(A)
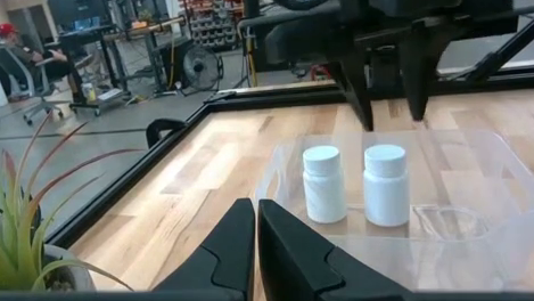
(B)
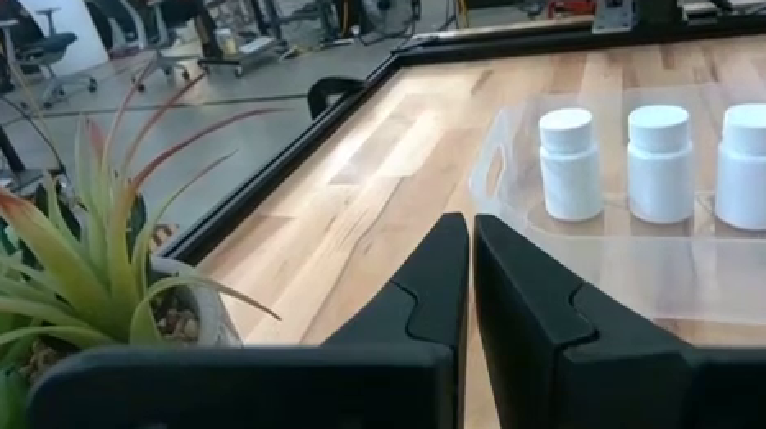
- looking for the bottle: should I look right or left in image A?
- right
